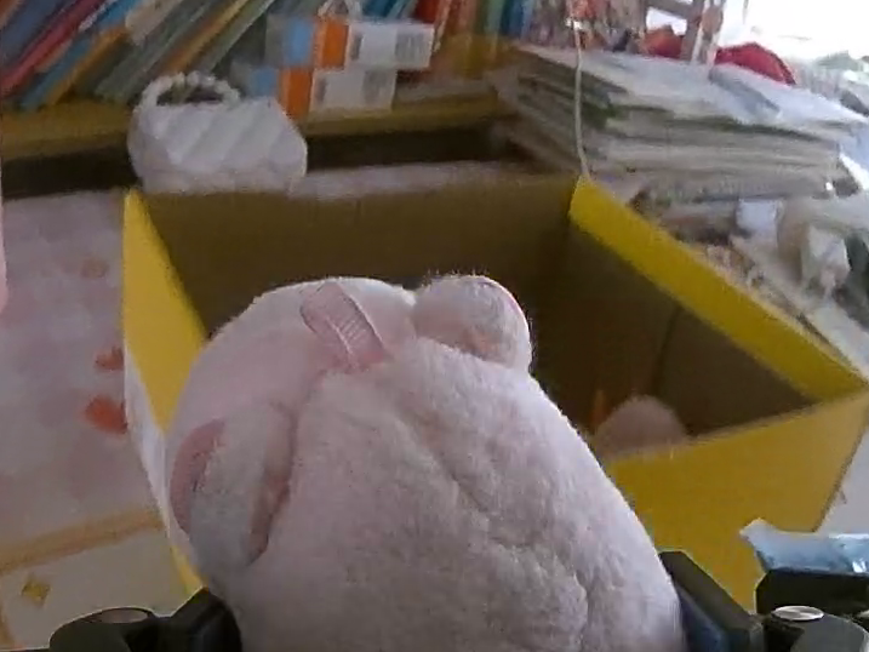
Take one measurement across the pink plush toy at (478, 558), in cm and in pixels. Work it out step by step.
Physical size: about 5.4 cm
Edges: (235, 615), (637, 522)
Apparent size = sqrt((637 - 235)^2 + (615 - 522)^2) = 413 px
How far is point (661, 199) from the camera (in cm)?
73.7
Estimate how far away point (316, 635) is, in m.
0.11
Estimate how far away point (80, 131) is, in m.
0.64
